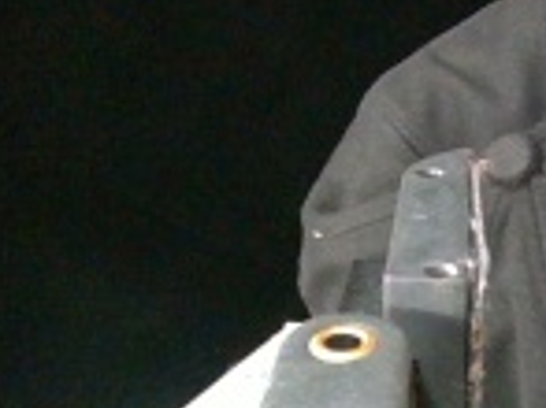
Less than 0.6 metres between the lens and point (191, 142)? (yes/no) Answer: No.
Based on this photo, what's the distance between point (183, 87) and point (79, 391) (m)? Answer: Roughly 0.51 metres.
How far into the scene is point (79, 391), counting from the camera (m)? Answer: Roughly 1.39 metres.
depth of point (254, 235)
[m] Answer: Roughly 1.42 metres.
